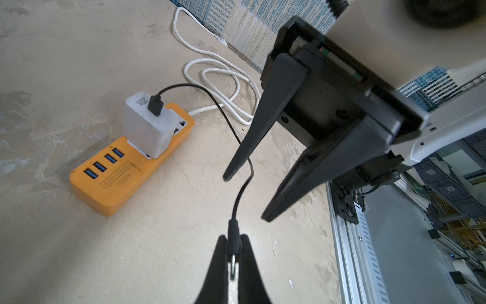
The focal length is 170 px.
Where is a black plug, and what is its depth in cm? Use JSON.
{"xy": [156, 105], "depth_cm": 17.2}
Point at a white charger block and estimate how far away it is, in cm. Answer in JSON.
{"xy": [149, 130], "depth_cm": 17.8}
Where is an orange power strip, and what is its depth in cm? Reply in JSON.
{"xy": [108, 177], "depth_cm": 16.9}
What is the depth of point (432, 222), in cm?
66.1
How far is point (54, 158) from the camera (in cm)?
17.6
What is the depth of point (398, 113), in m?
0.10
